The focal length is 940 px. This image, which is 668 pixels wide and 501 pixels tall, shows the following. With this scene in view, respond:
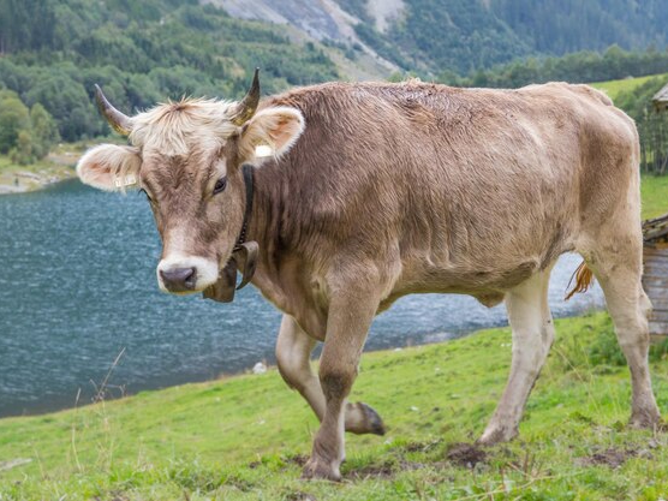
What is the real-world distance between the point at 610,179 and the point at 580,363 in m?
12.7

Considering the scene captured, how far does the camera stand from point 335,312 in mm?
6348

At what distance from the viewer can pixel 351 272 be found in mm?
6364

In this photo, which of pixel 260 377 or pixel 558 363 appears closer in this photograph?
pixel 558 363

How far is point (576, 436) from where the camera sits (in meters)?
7.87

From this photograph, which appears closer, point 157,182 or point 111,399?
point 157,182

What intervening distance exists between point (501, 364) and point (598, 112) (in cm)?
1701

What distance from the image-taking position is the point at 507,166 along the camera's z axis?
24.1 ft

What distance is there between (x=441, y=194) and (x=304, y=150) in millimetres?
1105

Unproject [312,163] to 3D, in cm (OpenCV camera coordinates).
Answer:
(-15, -60, 654)

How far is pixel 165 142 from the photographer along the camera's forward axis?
5992mm

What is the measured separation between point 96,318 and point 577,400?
34.3 m

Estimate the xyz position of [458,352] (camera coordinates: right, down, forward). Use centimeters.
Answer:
(382, 313, 2887)

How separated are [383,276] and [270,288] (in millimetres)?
821

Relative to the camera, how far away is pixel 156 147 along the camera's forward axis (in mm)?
5992

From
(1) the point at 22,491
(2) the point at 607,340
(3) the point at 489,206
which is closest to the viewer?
(1) the point at 22,491

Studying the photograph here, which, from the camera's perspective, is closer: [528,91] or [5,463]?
[528,91]

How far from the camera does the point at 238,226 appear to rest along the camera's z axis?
631 cm

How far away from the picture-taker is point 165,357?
3882cm

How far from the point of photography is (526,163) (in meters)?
7.51

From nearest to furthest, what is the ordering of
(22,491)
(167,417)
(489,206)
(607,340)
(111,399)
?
1. (22,491)
2. (489,206)
3. (607,340)
4. (167,417)
5. (111,399)

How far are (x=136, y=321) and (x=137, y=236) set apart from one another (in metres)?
31.3

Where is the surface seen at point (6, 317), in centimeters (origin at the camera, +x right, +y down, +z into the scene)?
(-1606, 330, 4606)
